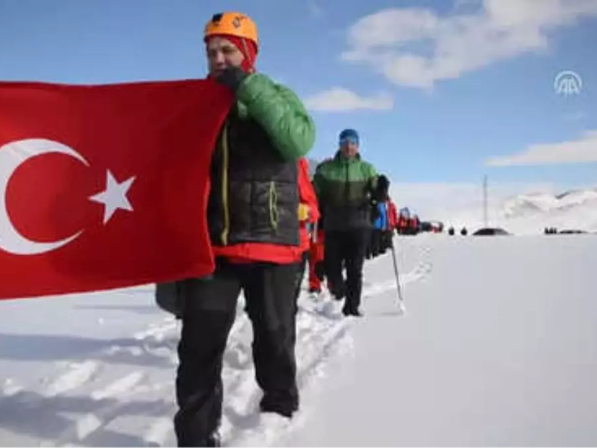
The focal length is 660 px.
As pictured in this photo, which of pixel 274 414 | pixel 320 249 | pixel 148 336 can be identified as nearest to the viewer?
pixel 274 414

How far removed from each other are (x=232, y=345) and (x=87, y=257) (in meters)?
2.51

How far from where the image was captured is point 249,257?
3215 mm

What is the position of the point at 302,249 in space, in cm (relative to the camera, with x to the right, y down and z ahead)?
(2, 14, 364)

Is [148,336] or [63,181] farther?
[148,336]

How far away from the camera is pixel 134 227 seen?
135 inches

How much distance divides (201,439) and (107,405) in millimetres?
1298

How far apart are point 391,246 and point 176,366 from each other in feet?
19.0

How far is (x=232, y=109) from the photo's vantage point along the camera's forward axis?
130 inches

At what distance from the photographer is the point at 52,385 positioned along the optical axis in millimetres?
4568

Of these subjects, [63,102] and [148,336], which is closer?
[63,102]

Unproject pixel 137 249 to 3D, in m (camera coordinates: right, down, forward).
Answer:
(-0.83, 0.13, 3.41)

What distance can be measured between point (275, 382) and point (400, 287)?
7888 mm

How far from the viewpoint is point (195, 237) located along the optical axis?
10.5ft

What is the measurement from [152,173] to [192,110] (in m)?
0.38

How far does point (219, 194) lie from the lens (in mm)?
3256

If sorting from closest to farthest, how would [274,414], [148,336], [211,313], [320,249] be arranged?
[211,313], [274,414], [148,336], [320,249]

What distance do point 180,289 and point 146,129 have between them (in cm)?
86

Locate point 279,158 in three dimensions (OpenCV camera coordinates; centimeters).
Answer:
(-9, -32, 328)

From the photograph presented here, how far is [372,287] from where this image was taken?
11.8 metres

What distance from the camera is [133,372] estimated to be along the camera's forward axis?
506 centimetres

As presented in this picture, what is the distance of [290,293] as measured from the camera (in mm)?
3603
